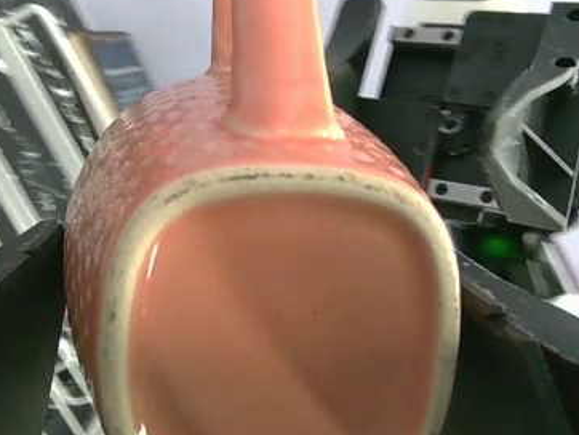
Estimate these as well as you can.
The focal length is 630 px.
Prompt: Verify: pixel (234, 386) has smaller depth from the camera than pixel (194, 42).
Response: yes

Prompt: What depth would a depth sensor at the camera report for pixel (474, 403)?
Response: 4.3 in

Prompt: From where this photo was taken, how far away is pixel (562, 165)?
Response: 9.9 in

